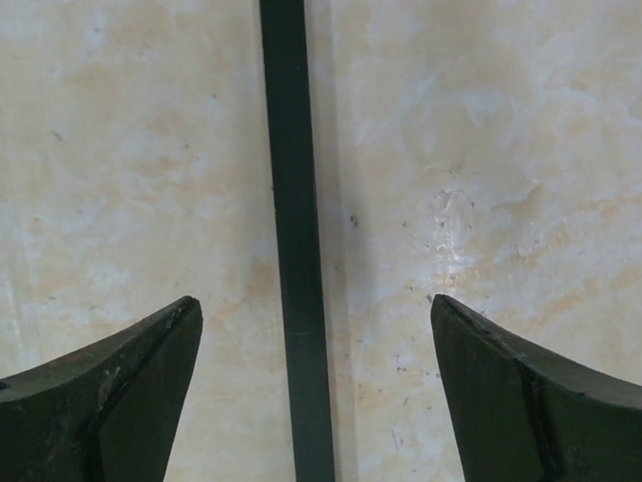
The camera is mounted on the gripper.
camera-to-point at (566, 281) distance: 22 centimeters
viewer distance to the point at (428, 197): 22 centimeters
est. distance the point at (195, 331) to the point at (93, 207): 12 centimeters
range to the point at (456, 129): 21 centimeters
